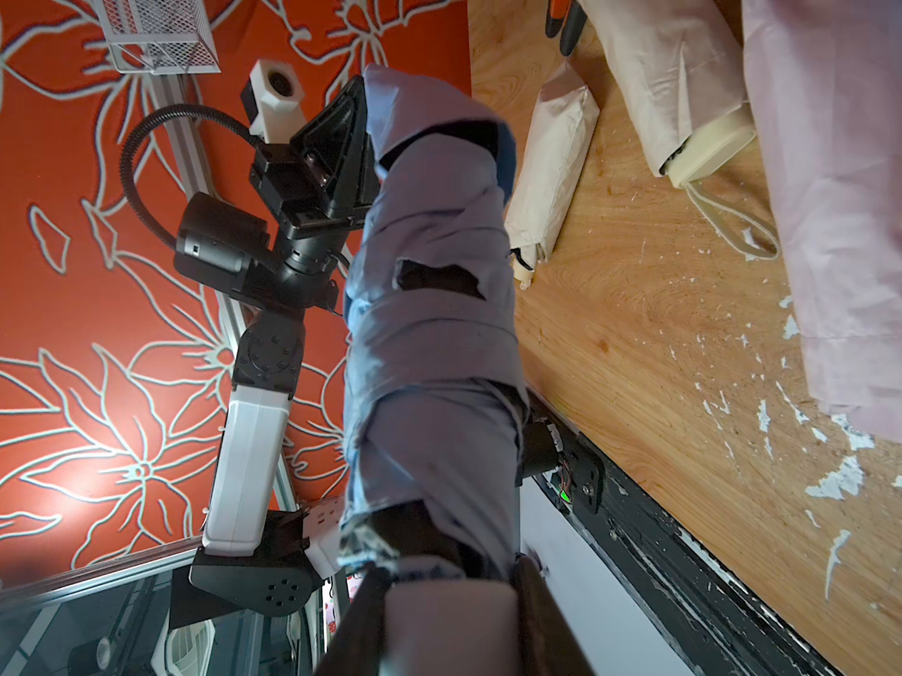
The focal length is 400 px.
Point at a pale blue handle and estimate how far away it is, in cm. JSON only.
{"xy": [446, 644], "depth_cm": 7.1}
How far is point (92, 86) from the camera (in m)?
0.527
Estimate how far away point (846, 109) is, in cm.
16.2
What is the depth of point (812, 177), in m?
0.175
